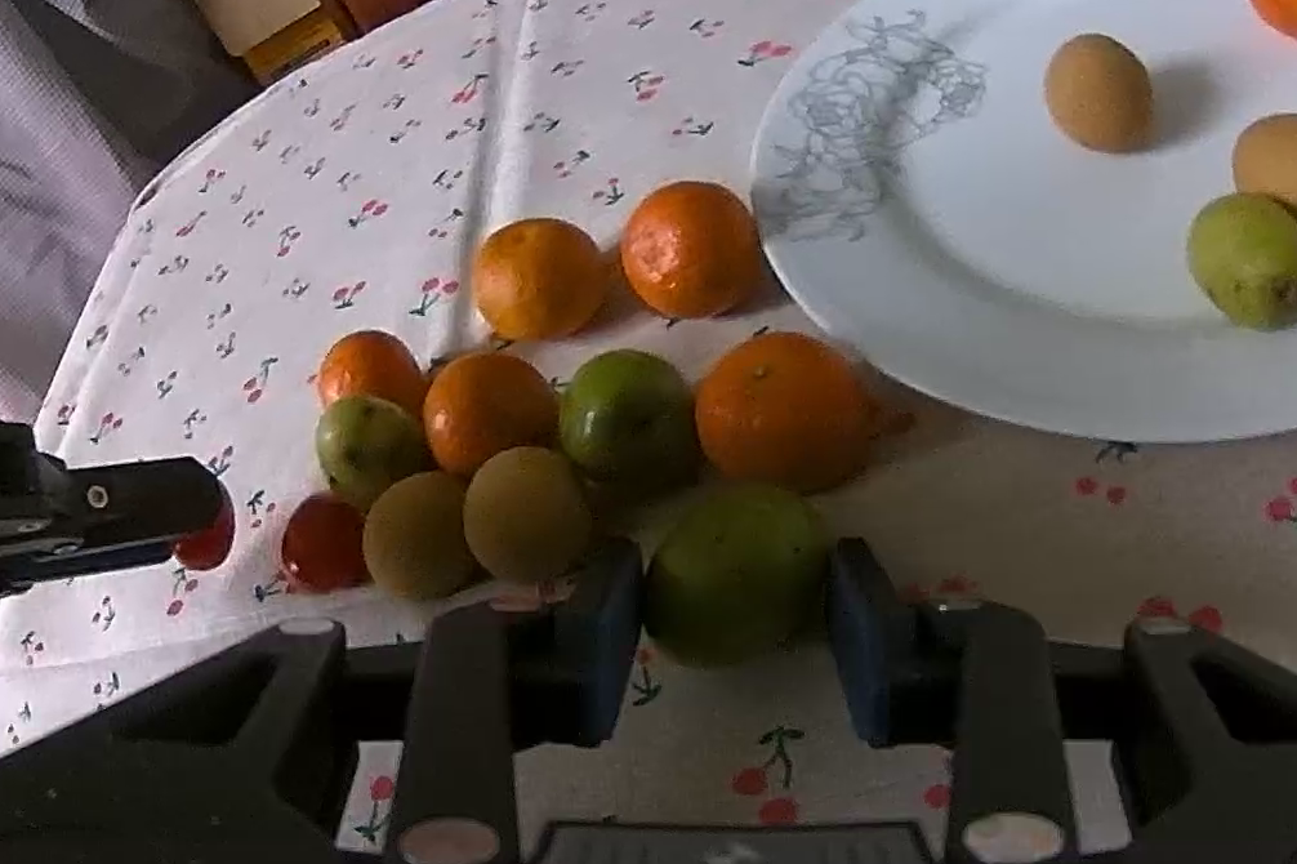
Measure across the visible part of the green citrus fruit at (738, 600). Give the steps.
Actual span ≈ 2.7 cm
Edges: (736, 664), (742, 484)
Span in pixels = √((742 - 736)² + (664 - 484)²) = 180 px
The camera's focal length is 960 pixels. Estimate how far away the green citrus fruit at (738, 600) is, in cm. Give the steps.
Depth = focal length × actual span / span in pixels = 960 × 2.7 / 180 = 14.4 cm
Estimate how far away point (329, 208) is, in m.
0.35
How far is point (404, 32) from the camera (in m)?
0.43
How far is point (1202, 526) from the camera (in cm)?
15.2
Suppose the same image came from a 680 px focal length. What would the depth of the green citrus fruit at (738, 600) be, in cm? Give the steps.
Depth = focal length × actual span / span in pixels = 680 × 2.7 / 180 = 10.2 cm
